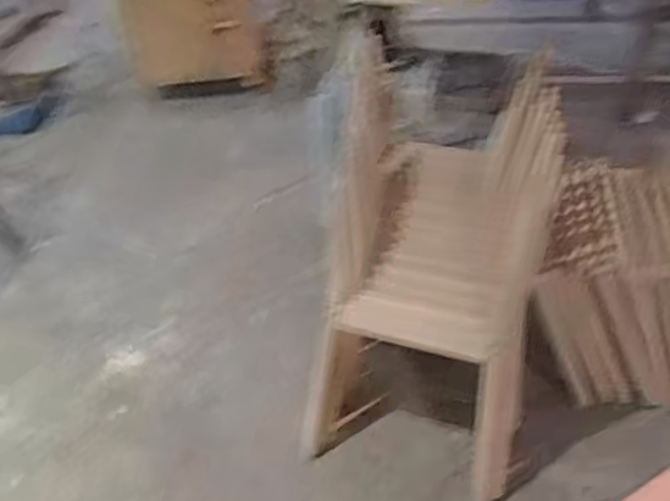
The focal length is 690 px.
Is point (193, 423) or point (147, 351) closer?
point (193, 423)

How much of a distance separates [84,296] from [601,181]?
1.52m

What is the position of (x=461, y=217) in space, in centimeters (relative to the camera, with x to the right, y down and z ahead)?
(29.4, -7.6, 159.1)

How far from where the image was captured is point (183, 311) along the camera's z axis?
81.58 inches

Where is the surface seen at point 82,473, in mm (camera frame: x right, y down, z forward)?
(-627, 554, 1698)

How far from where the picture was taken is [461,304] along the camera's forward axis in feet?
4.81

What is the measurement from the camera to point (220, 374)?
170.7 cm

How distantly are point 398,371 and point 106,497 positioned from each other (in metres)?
0.78

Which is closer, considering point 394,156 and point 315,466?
point 315,466

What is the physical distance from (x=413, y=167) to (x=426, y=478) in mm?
772

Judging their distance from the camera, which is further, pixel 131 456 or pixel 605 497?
pixel 131 456

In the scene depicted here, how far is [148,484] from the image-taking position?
65.78 inches

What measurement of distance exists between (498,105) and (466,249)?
0.55m

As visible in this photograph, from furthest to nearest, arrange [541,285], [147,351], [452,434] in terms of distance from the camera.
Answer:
1. [147,351]
2. [452,434]
3. [541,285]

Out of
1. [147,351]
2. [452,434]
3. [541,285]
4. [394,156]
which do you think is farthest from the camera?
[147,351]

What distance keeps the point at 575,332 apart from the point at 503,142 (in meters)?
0.45

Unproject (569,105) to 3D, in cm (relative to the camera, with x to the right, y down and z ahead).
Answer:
(88.6, -54.9, 260.6)

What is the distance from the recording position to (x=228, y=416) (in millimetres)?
1710

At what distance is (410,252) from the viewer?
157.5 centimetres

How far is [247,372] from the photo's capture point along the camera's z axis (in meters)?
1.72

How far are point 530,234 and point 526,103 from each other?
11.45 inches

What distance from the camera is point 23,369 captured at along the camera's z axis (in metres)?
1.86

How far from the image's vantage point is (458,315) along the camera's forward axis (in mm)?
1454
